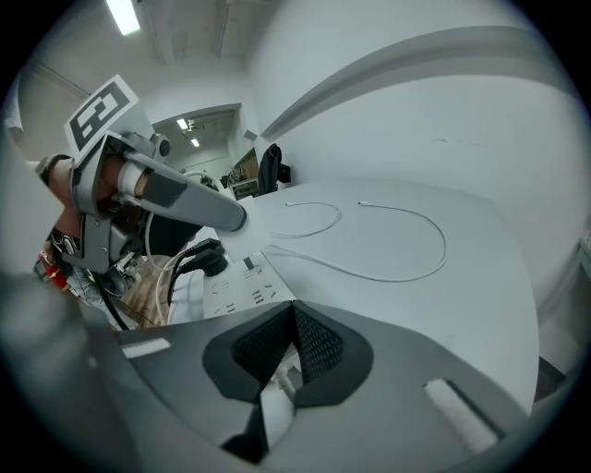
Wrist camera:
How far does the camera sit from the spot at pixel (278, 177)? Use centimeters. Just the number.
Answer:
180.1
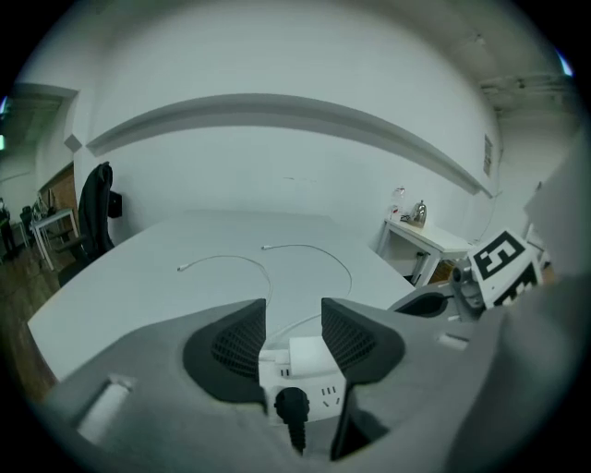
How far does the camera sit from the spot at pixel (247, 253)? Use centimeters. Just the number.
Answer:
41.7
